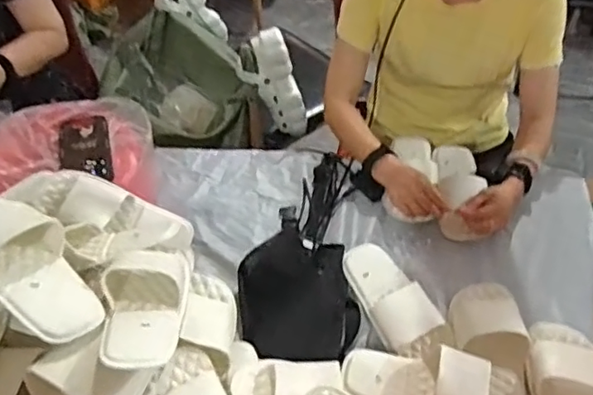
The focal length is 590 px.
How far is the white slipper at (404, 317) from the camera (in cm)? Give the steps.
Edge pixels: (347, 251), (437, 371)
Actual size parallel to the image plane ≈ 22.6 cm
Apparent size = √((437 - 347)² + (371 - 251)²) = 150 px
Distance from the camera = focal length · actual size / apparent size = 590 · 22.6 / 150 = 88.9 cm
